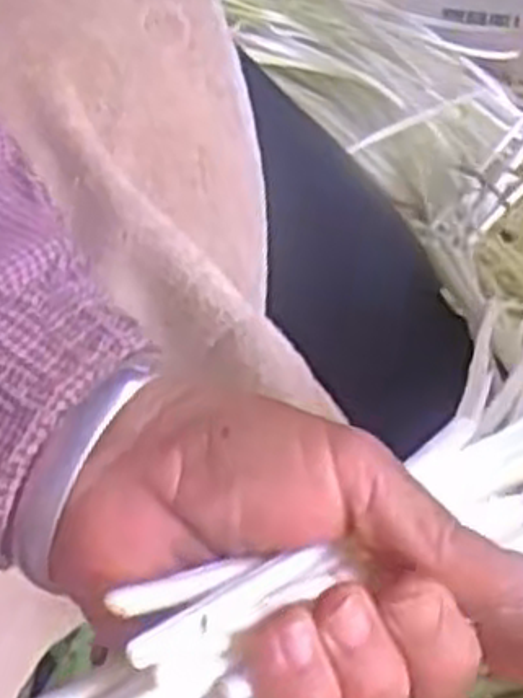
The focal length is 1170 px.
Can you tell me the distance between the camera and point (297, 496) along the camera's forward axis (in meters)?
0.26

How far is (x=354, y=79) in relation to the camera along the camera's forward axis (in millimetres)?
713

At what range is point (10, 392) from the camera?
0.893 ft

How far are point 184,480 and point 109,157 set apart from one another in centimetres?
11.6

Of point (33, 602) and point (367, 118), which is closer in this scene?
point (33, 602)

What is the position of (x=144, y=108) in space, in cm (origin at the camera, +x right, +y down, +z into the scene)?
(-3.5, -7.2, 34.6)

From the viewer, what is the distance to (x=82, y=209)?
0.34 metres

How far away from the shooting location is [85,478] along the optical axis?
0.27 metres

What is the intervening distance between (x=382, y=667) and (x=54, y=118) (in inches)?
6.91

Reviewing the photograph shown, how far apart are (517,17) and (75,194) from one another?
0.50 m

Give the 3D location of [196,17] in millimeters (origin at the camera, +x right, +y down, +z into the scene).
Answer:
(-20, -103, 356)

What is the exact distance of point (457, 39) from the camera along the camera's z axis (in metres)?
0.77

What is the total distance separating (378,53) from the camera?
0.73m

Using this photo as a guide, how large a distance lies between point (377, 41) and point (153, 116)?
41.4 cm

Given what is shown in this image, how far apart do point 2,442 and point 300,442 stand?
0.07 metres

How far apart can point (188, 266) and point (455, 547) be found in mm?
136

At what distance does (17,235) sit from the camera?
0.938ft

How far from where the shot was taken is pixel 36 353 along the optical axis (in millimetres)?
274

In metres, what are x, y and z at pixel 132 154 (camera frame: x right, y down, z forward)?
(-0.038, -0.058, 0.347)
